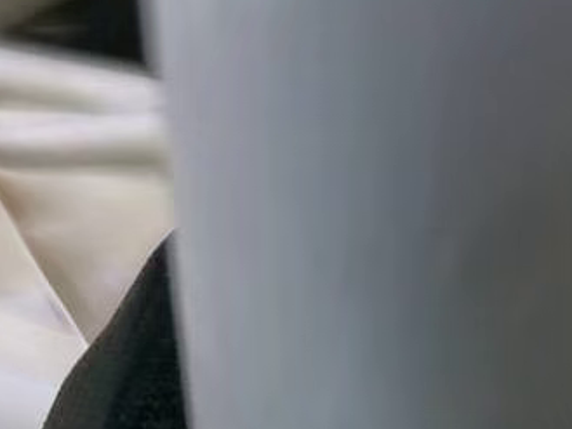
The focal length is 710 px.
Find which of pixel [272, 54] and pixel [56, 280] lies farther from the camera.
Pixel [56, 280]
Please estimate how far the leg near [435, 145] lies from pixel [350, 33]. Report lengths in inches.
About 0.4 inches
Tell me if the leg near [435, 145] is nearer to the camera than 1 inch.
No
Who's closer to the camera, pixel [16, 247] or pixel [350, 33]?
Pixel [350, 33]
